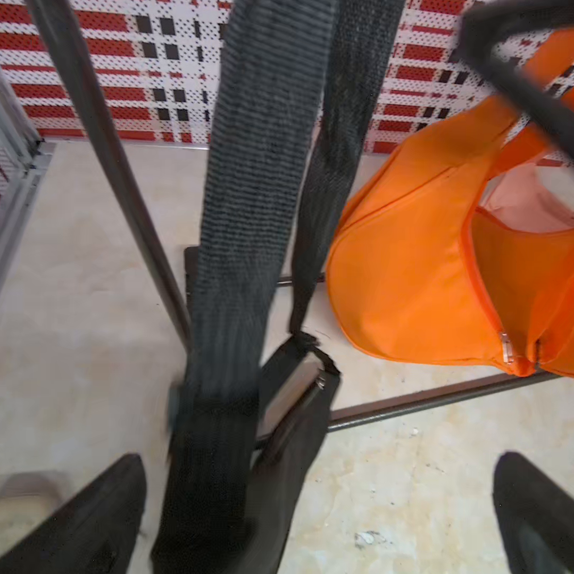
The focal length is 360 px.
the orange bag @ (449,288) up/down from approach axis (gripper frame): Down by 9.6 centimeters.
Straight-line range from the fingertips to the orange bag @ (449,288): 31.2 centimeters.
